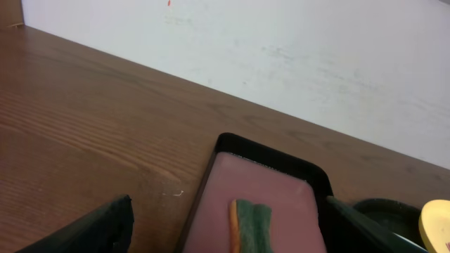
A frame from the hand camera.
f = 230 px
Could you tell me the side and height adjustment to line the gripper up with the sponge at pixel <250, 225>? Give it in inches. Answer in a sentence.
The gripper is lined up with the sponge at pixel <250, 225> once it moves 1.1 inches to the right and 5.8 inches down.
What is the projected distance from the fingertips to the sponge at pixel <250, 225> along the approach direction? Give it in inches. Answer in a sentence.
Moving straight along its axis, the tool tip reaches the level of the sponge at pixel <250, 225> after 4.6 inches.
